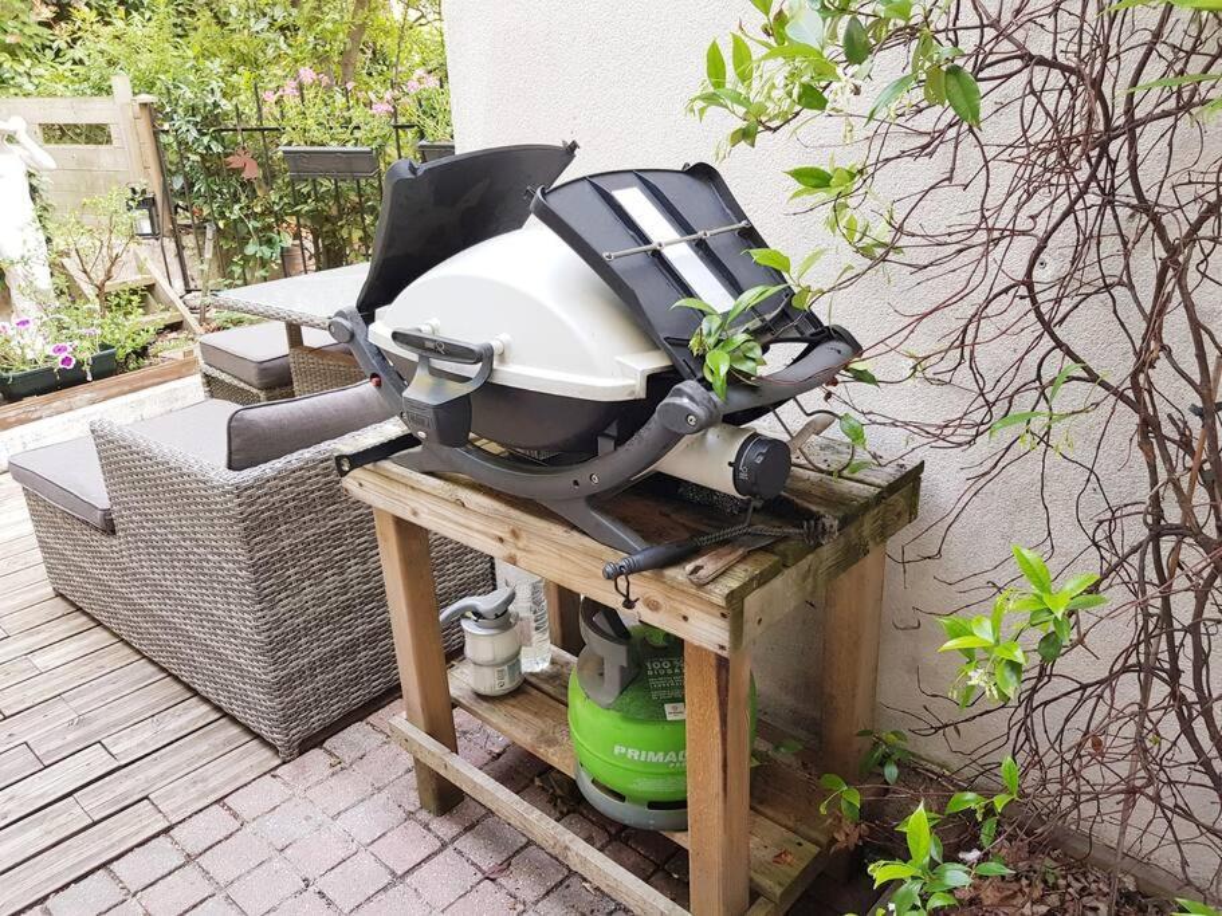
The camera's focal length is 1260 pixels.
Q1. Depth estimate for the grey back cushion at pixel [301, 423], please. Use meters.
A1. Close to 2.50 m.

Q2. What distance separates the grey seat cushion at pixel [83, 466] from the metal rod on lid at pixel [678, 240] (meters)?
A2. 1.92 m or so.

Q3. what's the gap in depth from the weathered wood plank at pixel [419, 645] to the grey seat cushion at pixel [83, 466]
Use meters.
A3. It's 0.81 m deeper.

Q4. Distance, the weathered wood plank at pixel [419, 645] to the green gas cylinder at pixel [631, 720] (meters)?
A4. That's roughly 0.43 m.

